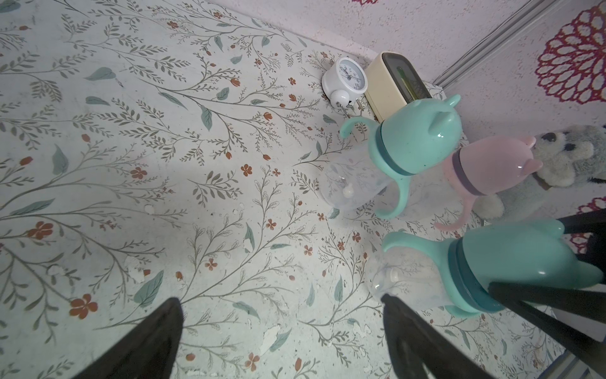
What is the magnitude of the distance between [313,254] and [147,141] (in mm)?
244

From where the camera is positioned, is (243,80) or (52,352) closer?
(52,352)

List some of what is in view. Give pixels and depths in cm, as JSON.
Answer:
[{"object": "pink bottle", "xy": [492, 167], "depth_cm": 26.6}]

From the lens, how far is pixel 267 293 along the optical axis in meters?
0.245

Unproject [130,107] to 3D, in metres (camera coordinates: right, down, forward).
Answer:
(-0.192, -0.091, 0.258)

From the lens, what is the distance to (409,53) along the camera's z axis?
2.031 feet

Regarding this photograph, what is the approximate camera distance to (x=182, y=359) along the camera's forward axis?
0.195 metres

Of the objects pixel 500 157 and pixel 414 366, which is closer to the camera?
pixel 414 366

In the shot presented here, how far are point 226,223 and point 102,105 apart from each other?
0.630ft

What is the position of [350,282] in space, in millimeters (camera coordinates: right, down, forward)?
(87, 124, 294)

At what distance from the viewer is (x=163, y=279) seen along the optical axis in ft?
0.692

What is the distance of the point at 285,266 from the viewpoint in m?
0.265

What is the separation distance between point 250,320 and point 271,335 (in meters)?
0.028

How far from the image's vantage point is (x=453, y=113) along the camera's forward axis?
0.627 feet

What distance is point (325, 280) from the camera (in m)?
0.279

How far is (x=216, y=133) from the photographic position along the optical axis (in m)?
0.291

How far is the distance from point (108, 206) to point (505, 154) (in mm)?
455

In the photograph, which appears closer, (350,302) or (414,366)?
(414,366)
